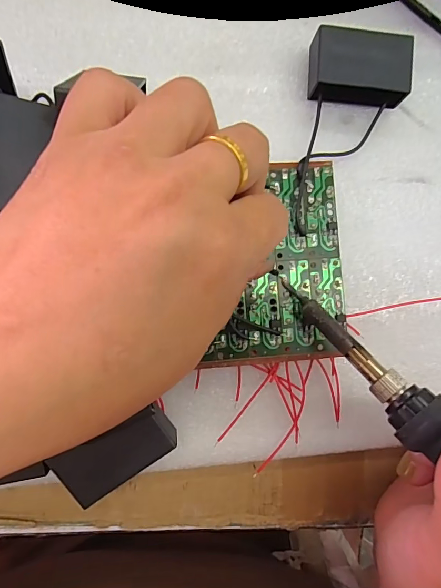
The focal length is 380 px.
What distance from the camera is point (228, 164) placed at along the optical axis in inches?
4.45

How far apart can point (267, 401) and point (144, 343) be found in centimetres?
10.9

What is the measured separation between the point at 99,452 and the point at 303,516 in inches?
4.51

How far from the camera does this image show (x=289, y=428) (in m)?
0.187

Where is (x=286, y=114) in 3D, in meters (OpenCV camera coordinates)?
(0.034, -0.093, 0.198)

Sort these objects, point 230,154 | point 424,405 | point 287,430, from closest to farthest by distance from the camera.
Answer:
1. point 230,154
2. point 424,405
3. point 287,430

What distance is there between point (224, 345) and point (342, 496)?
0.353 feet

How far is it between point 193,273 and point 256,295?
85mm

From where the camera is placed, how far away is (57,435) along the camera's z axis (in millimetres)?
94

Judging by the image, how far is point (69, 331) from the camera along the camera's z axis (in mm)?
91

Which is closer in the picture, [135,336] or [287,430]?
[135,336]

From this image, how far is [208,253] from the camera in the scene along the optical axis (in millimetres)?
100

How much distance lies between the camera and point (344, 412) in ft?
0.633

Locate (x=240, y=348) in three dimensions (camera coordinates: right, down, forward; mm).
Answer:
(9, 25, 178)

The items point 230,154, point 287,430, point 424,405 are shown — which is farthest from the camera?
point 287,430

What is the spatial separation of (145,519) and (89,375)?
0.442 ft

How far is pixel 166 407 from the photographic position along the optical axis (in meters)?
0.184

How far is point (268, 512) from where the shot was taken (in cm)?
19.7

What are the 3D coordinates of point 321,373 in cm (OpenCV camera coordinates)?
(5.1, 4.0, 19.2)

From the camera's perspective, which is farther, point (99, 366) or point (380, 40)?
point (380, 40)

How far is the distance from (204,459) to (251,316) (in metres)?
0.073

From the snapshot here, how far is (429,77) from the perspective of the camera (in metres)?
0.208

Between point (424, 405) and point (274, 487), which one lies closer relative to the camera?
point (424, 405)
